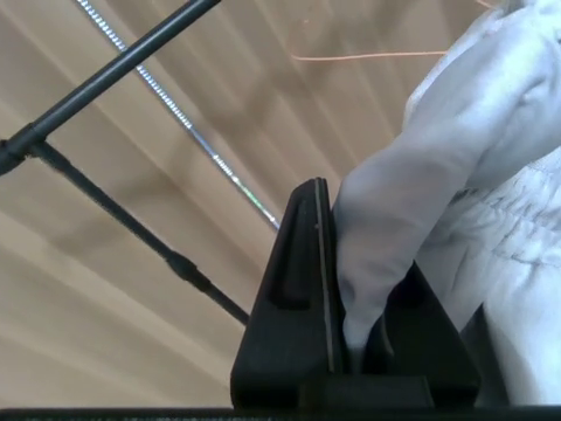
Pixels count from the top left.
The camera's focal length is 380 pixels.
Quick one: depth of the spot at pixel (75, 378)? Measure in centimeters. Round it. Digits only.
107

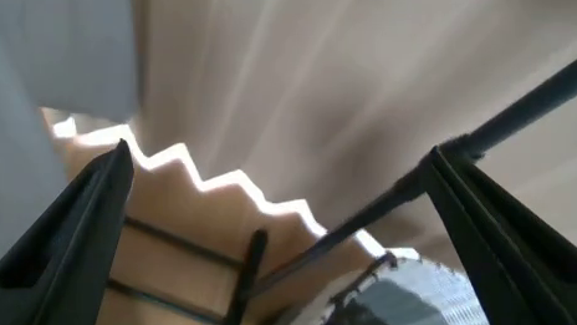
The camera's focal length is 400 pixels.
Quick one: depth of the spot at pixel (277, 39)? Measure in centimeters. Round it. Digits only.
66

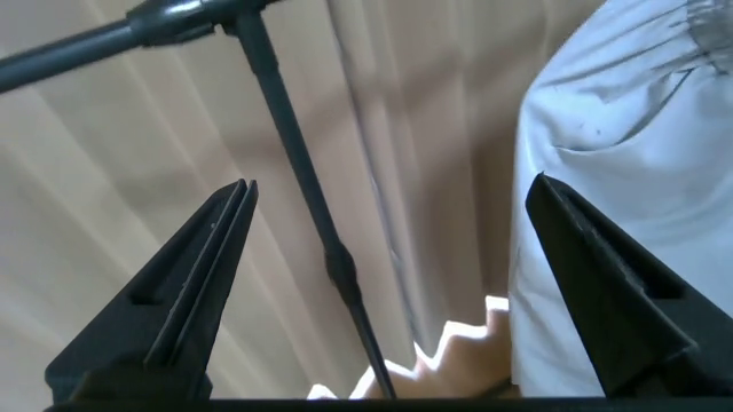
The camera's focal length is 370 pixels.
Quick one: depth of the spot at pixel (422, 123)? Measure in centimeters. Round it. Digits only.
70

